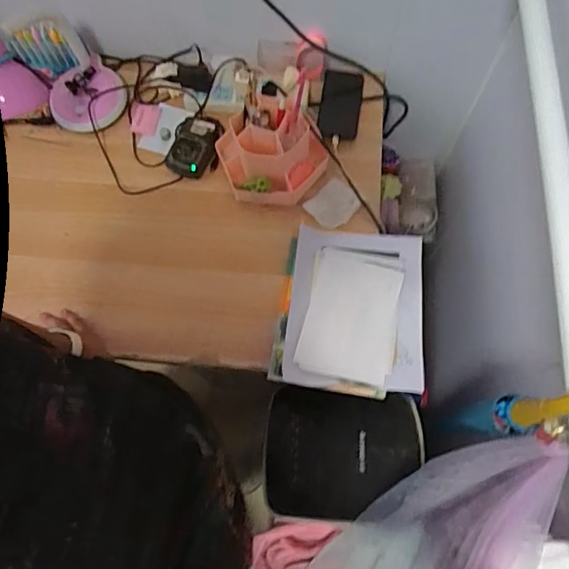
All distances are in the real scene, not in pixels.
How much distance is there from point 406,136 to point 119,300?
73.1 cm

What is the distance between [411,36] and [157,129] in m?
0.486

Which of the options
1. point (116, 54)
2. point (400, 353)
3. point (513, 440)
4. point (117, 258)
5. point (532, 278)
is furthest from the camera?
point (532, 278)

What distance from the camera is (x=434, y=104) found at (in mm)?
1001

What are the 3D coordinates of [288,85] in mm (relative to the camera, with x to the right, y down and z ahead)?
(7, -367, 926)

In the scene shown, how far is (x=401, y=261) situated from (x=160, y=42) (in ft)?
2.077

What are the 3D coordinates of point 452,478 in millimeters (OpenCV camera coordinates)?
(219, 253, 654)

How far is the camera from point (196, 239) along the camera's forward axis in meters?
0.873

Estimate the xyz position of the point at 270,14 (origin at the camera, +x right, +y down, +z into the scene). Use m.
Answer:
(-0.024, -0.462, 0.858)

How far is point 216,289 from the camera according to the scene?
2.765ft

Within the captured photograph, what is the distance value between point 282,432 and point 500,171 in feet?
2.588

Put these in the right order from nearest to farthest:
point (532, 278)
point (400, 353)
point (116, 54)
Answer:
point (400, 353), point (116, 54), point (532, 278)

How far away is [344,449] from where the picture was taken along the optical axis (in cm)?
88.7

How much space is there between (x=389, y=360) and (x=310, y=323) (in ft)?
0.437

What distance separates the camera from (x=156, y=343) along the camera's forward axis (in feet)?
2.651

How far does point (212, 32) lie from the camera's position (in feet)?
3.051

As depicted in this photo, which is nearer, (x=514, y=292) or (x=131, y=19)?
(x=131, y=19)

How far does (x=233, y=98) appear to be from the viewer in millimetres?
923

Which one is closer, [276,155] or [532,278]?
[276,155]

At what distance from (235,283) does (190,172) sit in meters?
0.221

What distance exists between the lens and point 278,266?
84.5 centimetres

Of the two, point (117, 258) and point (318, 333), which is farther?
point (117, 258)

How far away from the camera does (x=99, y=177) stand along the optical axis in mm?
929
